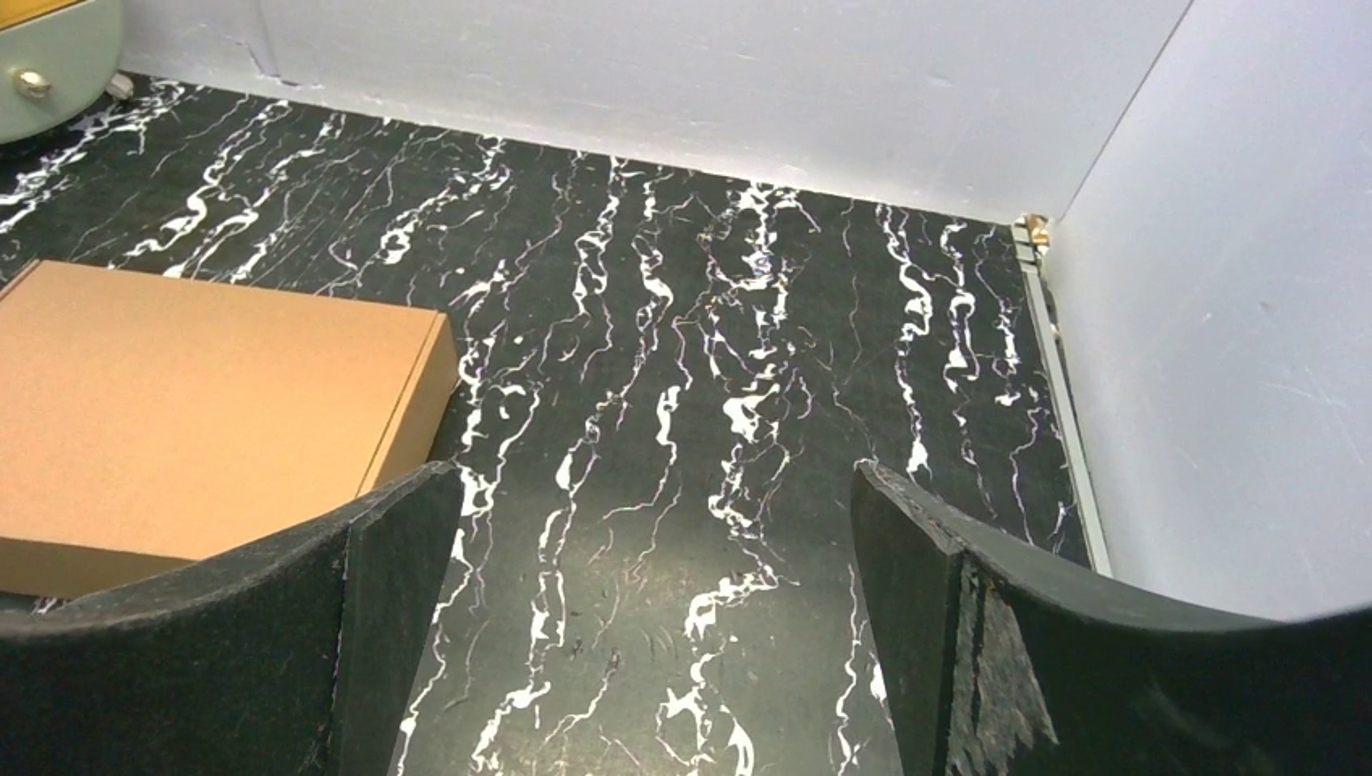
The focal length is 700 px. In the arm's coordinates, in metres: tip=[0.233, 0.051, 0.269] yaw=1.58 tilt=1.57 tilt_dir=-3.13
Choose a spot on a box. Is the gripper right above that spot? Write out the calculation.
Box: pixel (215, 404)
Spot straight below the gripper: (626, 766)
Error right in the picture ≈ -0.235 m
Error up in the picture ≈ 0.163 m
Picture right, in the arm's axes = (cos(yaw), sin(yaw)) = (cos(1.58), sin(1.58)) = (-0.009, 1.000)
Picture up, in the arm's axes = (-sin(yaw), cos(yaw)) = (-1.000, -0.009)
Move = error right * picture right + error up * picture up = -0.235 * (-0.009, 1.000) + 0.163 * (-1.000, -0.009) = (-0.161, -0.236) m
New position = tip + move = (0.233, 0.051) + (-0.161, -0.236) = (0.072, -0.185) m
Distance to move = sqrt((-0.161)^2 + (-0.236)^2) = 0.286 m
Lined up (within 0.02 m)? 0.286 >= 0.02, so no
